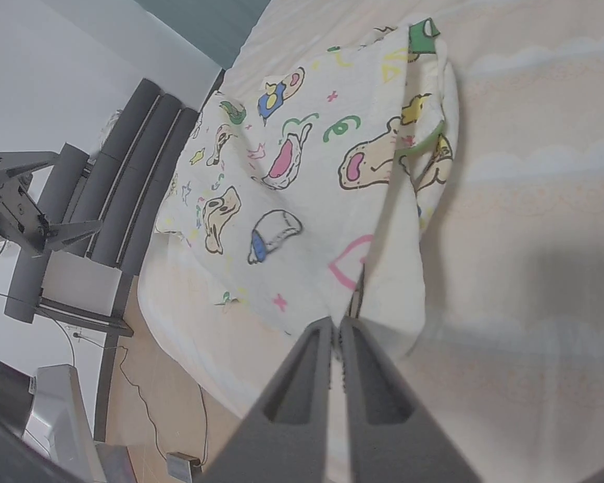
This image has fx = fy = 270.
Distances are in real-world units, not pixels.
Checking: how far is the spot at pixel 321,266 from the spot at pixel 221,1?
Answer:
198.9cm.
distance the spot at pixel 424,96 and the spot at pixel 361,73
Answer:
4.1cm.
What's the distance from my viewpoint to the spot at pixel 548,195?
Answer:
8.9cm.
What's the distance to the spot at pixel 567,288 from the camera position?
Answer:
7.8cm.
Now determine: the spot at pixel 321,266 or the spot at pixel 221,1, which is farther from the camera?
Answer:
The spot at pixel 221,1.
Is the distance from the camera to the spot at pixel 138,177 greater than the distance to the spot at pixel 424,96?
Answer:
Yes.
